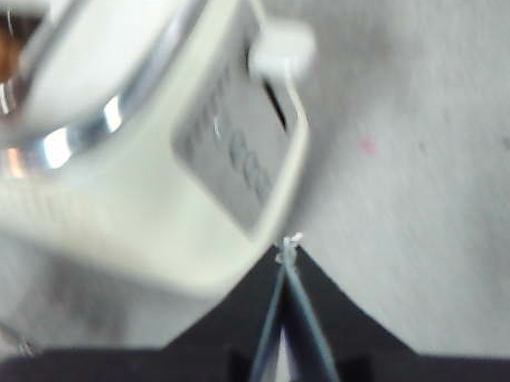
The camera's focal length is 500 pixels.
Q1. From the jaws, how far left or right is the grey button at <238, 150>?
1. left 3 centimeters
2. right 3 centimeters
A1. 1

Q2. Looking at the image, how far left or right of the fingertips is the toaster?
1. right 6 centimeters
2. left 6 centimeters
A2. 2

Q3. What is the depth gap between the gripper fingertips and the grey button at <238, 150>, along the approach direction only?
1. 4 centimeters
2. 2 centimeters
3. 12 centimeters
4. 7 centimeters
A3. 3

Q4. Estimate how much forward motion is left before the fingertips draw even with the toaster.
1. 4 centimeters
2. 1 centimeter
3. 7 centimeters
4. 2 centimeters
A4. 3

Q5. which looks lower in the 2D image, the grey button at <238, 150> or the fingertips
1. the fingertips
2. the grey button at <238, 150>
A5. 1

